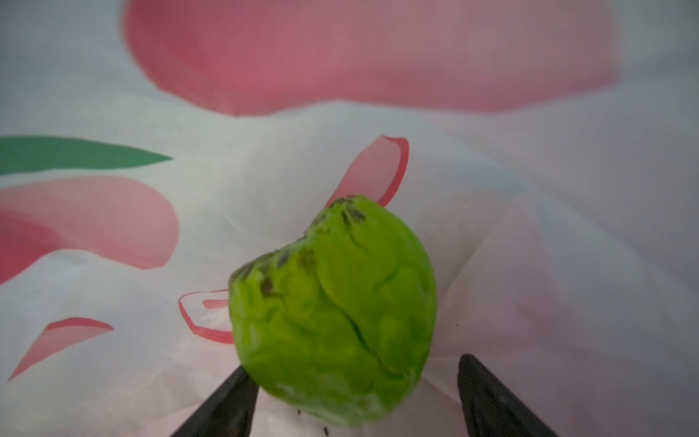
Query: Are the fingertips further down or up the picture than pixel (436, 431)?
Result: The fingertips are further up in the picture.
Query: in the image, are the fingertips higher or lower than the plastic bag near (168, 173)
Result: In the image, the fingertips appear lower than the plastic bag near (168, 173).
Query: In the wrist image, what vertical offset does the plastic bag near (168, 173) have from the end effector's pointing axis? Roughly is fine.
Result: Looking through the wrist camera, the vertical separation between the gripper's forward line and the plastic bag is 3 cm up.
